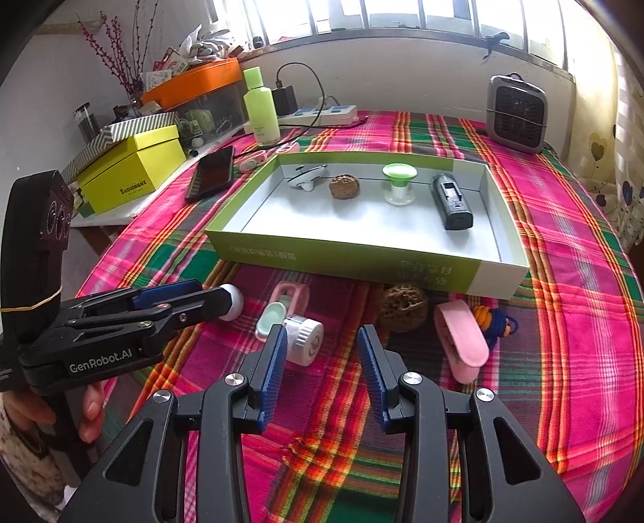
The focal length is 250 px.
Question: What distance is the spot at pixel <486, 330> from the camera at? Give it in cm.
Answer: approx. 11.9 centimetres

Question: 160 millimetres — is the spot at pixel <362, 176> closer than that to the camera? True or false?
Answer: false

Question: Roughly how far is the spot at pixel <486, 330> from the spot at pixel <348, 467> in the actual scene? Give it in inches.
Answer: approx. 4.3 inches

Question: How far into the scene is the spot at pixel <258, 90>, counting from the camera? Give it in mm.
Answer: approx. 331 millimetres

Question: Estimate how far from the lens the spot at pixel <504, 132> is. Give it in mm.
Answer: approx. 283 millimetres

